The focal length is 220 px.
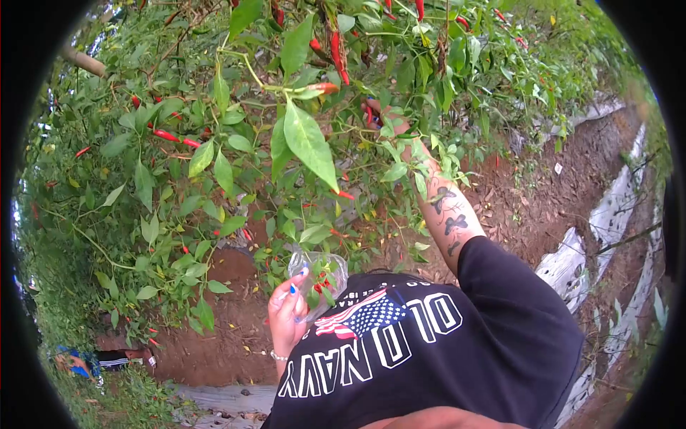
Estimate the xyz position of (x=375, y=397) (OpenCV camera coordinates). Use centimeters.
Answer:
(2.6, 15.1, 14.7)

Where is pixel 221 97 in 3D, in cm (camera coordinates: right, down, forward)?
(-10.5, -10.8, 13.8)

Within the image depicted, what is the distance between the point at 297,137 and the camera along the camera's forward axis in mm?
105

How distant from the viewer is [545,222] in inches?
50.71

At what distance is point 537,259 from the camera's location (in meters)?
1.158

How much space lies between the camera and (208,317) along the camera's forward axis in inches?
11.25

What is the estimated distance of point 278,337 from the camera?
1.027 ft

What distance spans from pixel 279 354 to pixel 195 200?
287 millimetres

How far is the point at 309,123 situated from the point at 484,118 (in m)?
0.338

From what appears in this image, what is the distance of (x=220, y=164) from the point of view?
0.543 ft

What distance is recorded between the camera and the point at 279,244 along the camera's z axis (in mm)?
598

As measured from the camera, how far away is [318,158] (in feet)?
0.375

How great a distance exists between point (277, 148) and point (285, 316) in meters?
0.281

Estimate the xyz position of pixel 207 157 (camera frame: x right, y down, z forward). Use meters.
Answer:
(-0.129, -0.063, 0.167)

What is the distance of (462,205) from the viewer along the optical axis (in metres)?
0.321

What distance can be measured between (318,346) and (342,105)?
34.4 cm
